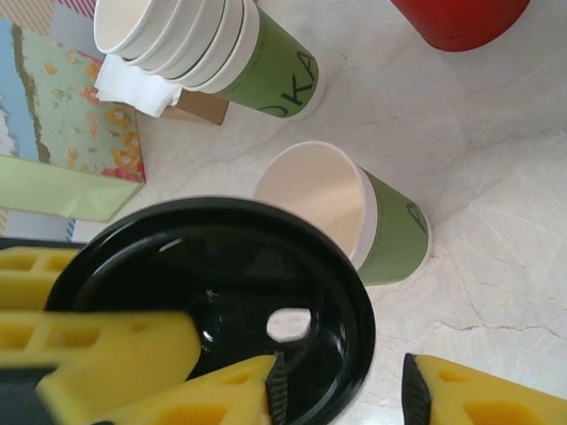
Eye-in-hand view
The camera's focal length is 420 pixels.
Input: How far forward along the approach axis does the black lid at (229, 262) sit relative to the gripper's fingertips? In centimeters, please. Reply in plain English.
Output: Only counting the approach direction, the black lid at (229, 262) is forward of the fingertip plane by 3.1 centimeters.
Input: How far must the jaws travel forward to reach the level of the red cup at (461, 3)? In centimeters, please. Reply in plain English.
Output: Measured along the approach axis, the fingertips are short of the red cup at (461, 3) by 22.7 centimeters.
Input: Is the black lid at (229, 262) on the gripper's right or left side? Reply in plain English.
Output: Measured against the claw, the black lid at (229, 262) lies left.
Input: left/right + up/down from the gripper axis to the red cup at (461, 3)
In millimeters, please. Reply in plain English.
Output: The in-plane displacement from the gripper axis to the red cup at (461, 3) amounts to 76 millimeters to the right and 78 millimeters up.
